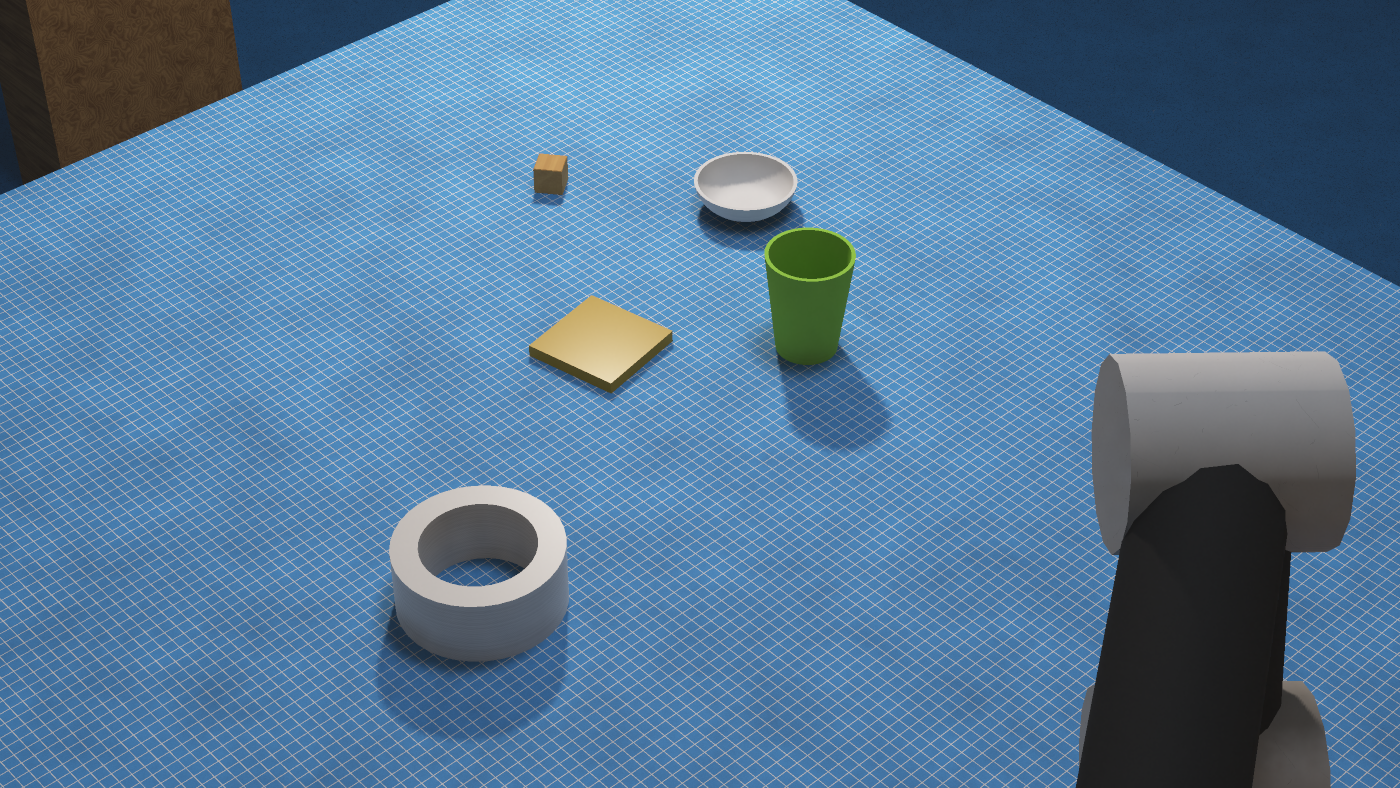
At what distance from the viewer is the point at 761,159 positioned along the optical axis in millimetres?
1834

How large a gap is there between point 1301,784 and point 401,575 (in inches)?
22.54

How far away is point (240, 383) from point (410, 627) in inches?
11.62

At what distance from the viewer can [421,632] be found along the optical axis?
1.439 m

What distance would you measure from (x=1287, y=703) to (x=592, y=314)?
2.282 feet

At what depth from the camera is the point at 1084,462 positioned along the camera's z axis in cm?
158.6

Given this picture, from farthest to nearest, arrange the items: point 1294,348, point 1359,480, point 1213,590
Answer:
point 1294,348, point 1359,480, point 1213,590

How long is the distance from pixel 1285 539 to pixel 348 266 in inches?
34.55

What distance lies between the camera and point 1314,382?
1.095 meters

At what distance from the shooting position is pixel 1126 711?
1.016 m

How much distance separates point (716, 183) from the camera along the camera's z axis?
1.831 m

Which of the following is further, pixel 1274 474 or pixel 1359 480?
pixel 1359 480

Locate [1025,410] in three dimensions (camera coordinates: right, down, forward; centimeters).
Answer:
(23.1, 1.2, 162.9)

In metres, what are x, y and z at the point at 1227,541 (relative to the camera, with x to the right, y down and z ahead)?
(0.243, 0.068, 1.057)

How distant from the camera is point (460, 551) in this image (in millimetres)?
1502

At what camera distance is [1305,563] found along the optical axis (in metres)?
1.509

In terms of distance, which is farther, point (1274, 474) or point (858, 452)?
point (858, 452)
